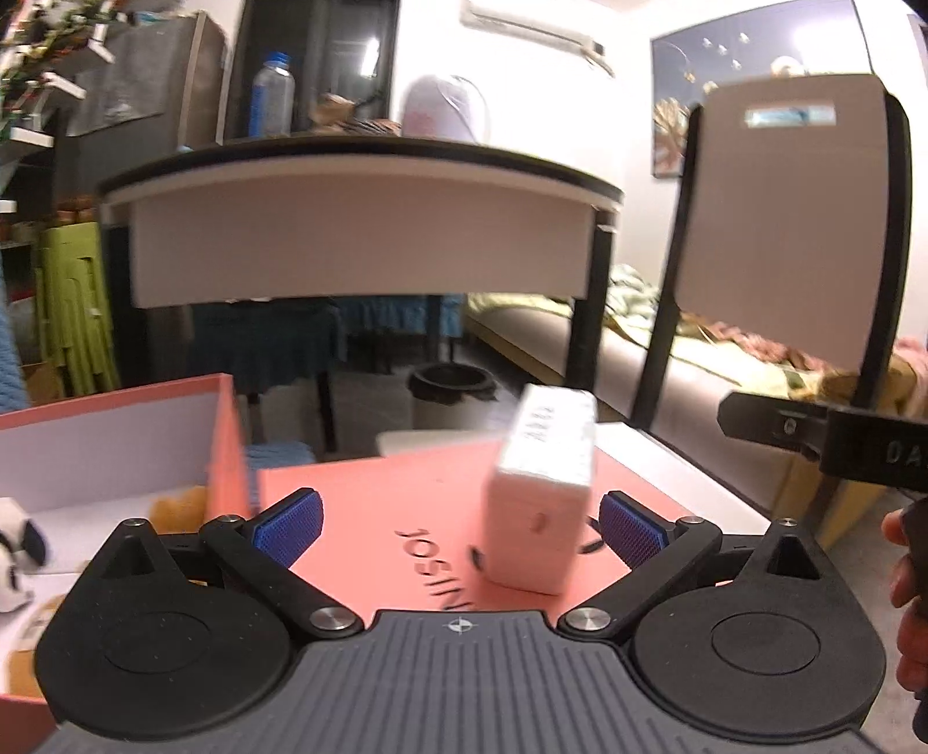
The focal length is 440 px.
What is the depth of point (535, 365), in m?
1.582
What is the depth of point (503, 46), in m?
1.953
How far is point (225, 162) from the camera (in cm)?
37.3
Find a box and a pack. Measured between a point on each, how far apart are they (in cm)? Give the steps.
Box: at (116, 441), depth ≈ 28.7 cm
Pack: at (543, 488), depth ≈ 19.7 cm
Gap in the image plane ≈ 33.1 cm
Depth gap = 28.7 - 19.7 = 9.0 cm
Straight-line distance = √(gap in the image plane² + depth gap²) = √(33.1² + 9.0²) = 34.3 cm
